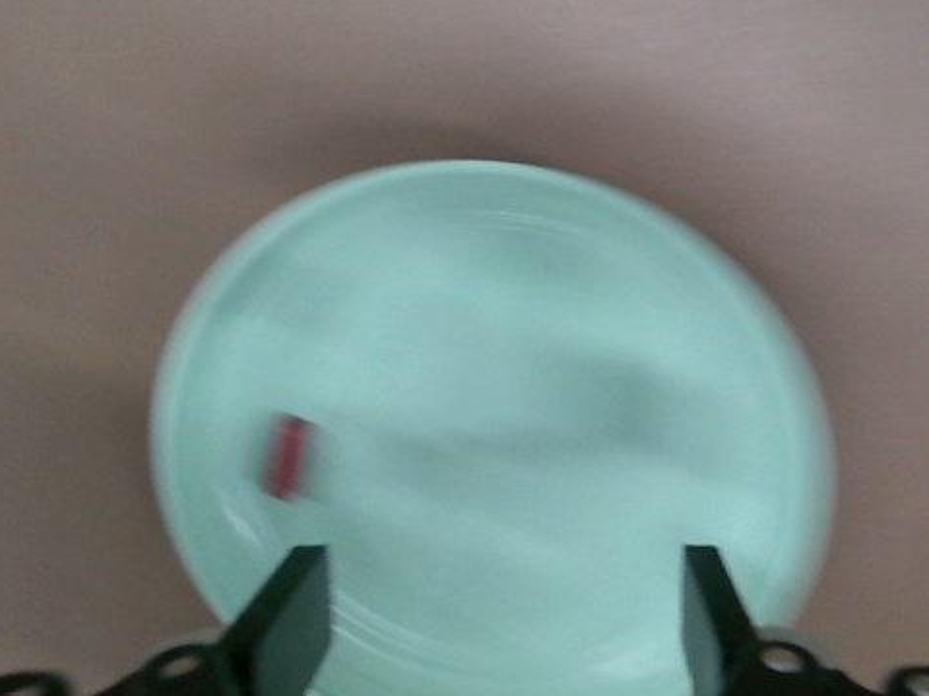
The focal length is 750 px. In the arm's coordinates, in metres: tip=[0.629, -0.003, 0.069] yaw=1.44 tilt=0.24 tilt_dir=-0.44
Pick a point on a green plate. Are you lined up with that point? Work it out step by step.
Green plate: at (553, 396)
Going straight down, the gripper lands at: (536, 416)
Error right in the picture ≈ 0.005 m
Error up in the picture ≈ 0.007 m
Picture right, in the arm's axes = (cos(yaw), sin(yaw)) = (cos(1.44), sin(1.44)) = (0.130, 0.991)
Picture up, in the arm's axes = (-sin(yaw), cos(yaw)) = (-0.991, 0.130)
Move = error right × picture right + error up × picture up = 0.005 × (0.130, 0.991) + 0.007 × (-0.991, 0.130) = (-0.006, 0.006) m
Goal = tip + move = (0.629, -0.003) + (-0.006, 0.006) = (0.623, 0.003) m
Distance to move = √((-0.006)² + 0.006²) = 0.008 m
Lined up (within 0.02 m)? 0.008 < 0.02, so yes
